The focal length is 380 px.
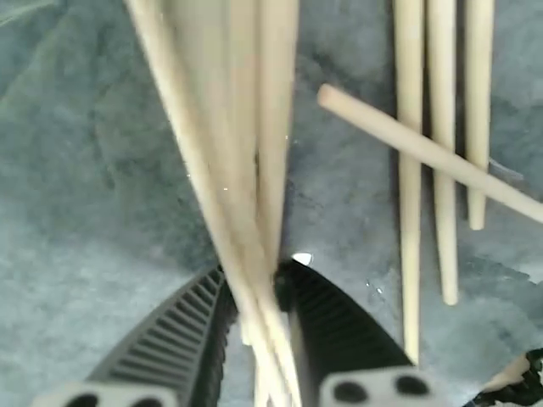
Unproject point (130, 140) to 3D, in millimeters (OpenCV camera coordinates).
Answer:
(-37, -16, 106)

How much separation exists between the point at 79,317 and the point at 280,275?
77 millimetres

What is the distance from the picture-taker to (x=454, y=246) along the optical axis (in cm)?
13.7

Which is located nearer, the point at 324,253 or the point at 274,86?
the point at 274,86

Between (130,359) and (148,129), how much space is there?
0.058 m

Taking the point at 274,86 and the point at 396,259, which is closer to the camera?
the point at 274,86

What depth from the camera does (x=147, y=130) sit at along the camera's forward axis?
10.5 centimetres

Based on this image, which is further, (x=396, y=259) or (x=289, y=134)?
(x=396, y=259)

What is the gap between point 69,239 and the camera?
0.394ft

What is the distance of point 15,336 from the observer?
13.9cm

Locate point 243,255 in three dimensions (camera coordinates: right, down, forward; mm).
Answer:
(-6, 17, 118)

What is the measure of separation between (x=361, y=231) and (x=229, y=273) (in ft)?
0.166

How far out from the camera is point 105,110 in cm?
10.0

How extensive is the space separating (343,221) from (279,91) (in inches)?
2.20

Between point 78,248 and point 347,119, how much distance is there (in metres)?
0.092

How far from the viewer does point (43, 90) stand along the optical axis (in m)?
0.094

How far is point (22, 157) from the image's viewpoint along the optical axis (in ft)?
0.334

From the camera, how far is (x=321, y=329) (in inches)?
3.61

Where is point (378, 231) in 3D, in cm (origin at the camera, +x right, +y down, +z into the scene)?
(4.1, 1.1, 13.9)

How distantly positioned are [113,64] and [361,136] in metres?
0.070

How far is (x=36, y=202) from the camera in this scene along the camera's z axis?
110 millimetres
